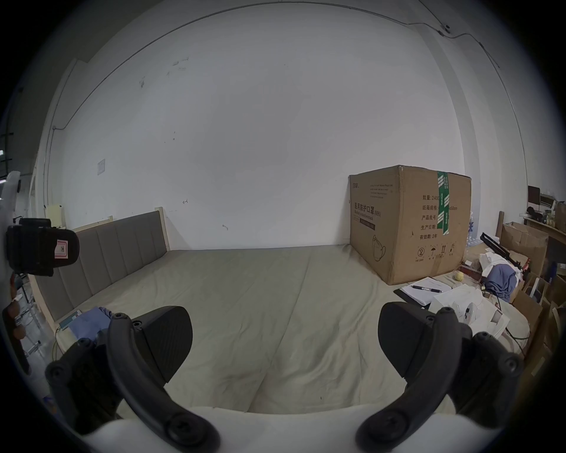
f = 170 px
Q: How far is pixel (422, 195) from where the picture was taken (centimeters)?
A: 51.1
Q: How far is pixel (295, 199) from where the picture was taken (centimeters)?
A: 114.9
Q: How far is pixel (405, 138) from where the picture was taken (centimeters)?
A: 97.1
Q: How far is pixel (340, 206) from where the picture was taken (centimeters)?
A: 114.4
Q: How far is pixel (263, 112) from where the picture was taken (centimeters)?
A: 102.4
